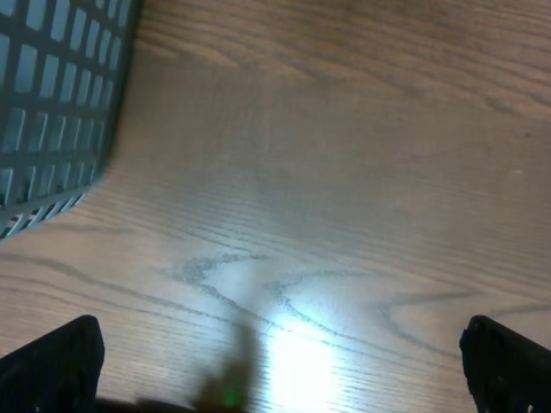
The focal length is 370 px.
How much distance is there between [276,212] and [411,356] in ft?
0.699

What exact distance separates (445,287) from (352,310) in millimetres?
99

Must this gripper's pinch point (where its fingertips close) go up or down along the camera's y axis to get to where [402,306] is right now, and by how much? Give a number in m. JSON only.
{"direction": "down", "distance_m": 0.072}

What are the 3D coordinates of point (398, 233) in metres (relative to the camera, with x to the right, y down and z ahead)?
(0.127, 0.028, 0.381)

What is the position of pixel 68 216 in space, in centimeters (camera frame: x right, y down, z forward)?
(-22.2, 1.0, 39.9)

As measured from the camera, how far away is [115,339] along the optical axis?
1.360ft

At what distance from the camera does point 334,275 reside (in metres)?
0.391

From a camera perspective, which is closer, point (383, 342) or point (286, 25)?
point (286, 25)

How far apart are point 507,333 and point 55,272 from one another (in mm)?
442

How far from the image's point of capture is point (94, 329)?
96 mm

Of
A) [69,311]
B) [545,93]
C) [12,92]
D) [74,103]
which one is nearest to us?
[12,92]

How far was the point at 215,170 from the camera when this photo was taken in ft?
1.258

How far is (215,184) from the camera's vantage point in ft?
1.264

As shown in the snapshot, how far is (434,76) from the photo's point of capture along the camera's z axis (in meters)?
0.358

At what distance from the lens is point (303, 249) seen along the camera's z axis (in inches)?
15.32

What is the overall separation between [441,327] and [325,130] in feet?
0.792

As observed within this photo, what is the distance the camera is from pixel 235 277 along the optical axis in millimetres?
397

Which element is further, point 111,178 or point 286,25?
point 111,178

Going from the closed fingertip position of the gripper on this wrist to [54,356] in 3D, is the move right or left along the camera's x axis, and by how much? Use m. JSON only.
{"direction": "left", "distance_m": 0.047}

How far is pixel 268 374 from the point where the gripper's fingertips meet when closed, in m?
0.349

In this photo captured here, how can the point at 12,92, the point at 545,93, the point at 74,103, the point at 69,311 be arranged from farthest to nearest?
the point at 69,311, the point at 545,93, the point at 74,103, the point at 12,92

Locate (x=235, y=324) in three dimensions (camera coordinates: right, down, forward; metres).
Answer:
(-0.043, 0.128, 0.404)

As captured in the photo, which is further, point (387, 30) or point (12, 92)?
point (387, 30)

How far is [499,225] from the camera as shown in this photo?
374mm

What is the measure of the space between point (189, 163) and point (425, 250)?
258mm

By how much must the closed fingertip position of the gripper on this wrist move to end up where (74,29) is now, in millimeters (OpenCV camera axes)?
(-133, -151, 151)

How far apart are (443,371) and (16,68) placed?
1.489 ft
